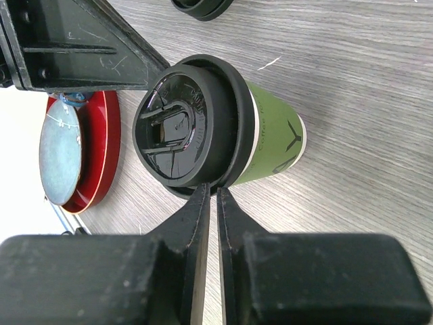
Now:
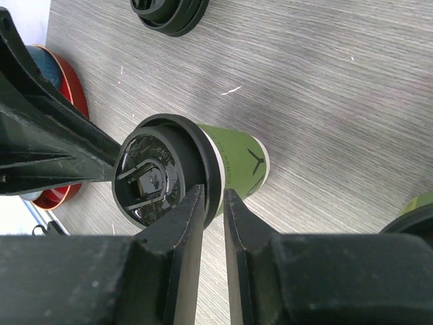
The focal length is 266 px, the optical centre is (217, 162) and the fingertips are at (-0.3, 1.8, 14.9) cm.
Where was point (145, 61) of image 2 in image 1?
[178, 50]
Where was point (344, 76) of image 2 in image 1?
[406, 22]
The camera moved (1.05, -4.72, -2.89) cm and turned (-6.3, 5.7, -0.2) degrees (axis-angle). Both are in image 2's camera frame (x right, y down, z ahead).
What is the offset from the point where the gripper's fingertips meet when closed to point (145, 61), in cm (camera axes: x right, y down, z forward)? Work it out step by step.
In image 1: (178, 50)
Lens distortion: small
With the camera's turn undone = (178, 50) rotated by (6.3, -5.7, 0.2) degrees = (148, 11)
Parallax in y = 11 − 61 = -50 px
Pixels from centre = 11 − 162 = -151 px
Depth = (focal length × move down − pixels from centre × move ahead) / parallax = (266 × (-4.72) − (-151) × (-2.89)) / (-50) = (-1255.52 − 436.39) / (-50) = -1691.91 / (-50) = 33.8 cm
Right of the camera = (x − centre x) × depth / focal length = (145 − 217) × 33.8 / 266 = -9.1 cm
Down from the camera = (y − centre y) × depth / focal length = (61 − 162) × 33.8 / 266 = -12.8 cm
Offset = (right, down, depth) − fingertips = (-9.1, -12.8, 33.8) − (-0.3, 1.8, 14.9) = (-8.8, -14.6, 18.9) cm
Between the fingers? no
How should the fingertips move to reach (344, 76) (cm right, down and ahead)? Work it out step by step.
In image 1: (406, 22)
Lens distortion: small
With the camera's turn undone = (406, 22) rotated by (6.3, -5.7, 0.2) degrees = (380, -6)
Parallax in y = -6 − 76 = -82 px
Pixels from centre = -6 − 162 = -168 px
Depth = (focal length × move down − pixels from centre × move ahead) / parallax = (266 × (-4.72) − (-168) × (-2.89)) / (-82) = (-1255.52 − 485.52) / (-82) = -1741.04 / (-82) = 21.2 cm
Right of the camera ≈ 10.3 cm
Down from the camera ≈ -7.0 cm
Offset = (right, down, depth) − fingertips = (10.3, -7.0, 21.2) − (-0.3, 1.8, 14.9) = (10.6, -8.8, 6.3) cm
Between the fingers? no
